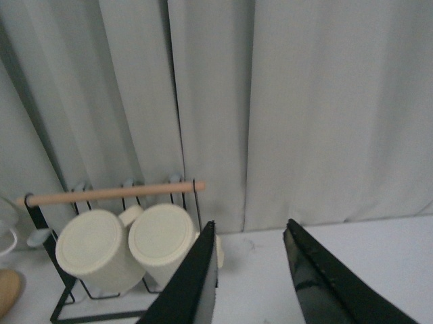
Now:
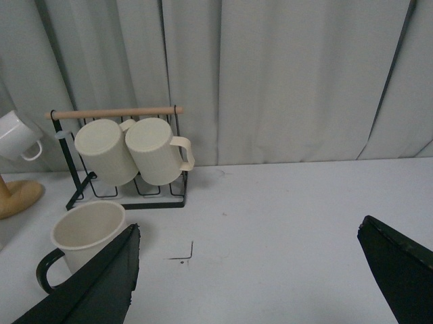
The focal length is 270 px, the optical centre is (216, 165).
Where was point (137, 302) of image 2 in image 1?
out of view
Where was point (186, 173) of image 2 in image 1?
hidden
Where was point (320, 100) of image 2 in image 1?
[377, 154]
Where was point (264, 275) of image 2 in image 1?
out of view
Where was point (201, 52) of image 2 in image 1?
[226, 104]
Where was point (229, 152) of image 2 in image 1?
[258, 218]
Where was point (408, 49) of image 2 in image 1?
out of view
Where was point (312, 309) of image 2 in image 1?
out of view
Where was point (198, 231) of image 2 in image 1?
out of view
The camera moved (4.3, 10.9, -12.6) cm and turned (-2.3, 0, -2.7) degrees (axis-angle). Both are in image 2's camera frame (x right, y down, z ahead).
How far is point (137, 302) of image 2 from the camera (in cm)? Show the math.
In image 1: out of view, so can't triangulate
Depth by eye ≈ 35.0 cm
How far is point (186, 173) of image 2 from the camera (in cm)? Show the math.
In image 1: hidden, so can't triangulate
Depth by eye ≈ 60.6 cm
